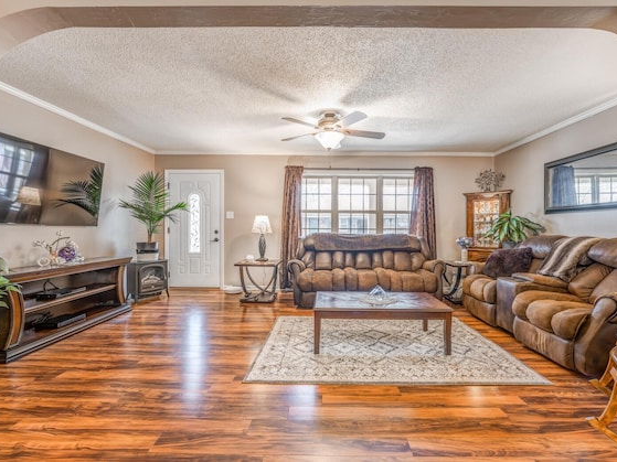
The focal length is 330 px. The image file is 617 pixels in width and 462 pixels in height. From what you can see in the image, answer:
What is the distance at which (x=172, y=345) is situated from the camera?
3.10 metres

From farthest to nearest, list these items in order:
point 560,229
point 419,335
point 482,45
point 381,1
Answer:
point 560,229
point 419,335
point 482,45
point 381,1

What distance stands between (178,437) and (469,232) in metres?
5.11

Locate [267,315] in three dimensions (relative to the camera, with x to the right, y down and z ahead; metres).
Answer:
(-0.50, 1.07, 4.14)

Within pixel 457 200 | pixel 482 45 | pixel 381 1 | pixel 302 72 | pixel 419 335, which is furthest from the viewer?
pixel 457 200

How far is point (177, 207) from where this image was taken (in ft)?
16.1

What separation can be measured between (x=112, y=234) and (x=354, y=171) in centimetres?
387

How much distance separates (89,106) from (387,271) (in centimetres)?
412

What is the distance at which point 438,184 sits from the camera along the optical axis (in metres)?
5.59

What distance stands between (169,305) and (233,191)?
2.19 metres

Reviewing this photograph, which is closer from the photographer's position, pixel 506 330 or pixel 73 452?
pixel 73 452

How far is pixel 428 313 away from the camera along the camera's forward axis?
106 inches

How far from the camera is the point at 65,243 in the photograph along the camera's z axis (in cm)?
379

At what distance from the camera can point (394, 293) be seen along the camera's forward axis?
11.2 feet

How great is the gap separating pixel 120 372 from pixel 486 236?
4.86m

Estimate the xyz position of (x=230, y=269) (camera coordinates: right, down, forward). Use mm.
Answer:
(-1366, 680, 5832)

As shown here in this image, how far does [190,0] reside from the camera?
1453mm

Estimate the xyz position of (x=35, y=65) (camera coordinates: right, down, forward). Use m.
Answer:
(-2.23, -1.36, 2.79)

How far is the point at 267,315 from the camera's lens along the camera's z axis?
4.14 meters

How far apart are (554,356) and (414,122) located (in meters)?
2.88

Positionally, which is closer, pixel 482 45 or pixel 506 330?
pixel 482 45

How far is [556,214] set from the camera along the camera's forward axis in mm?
4070

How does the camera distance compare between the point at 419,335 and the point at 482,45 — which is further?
the point at 419,335
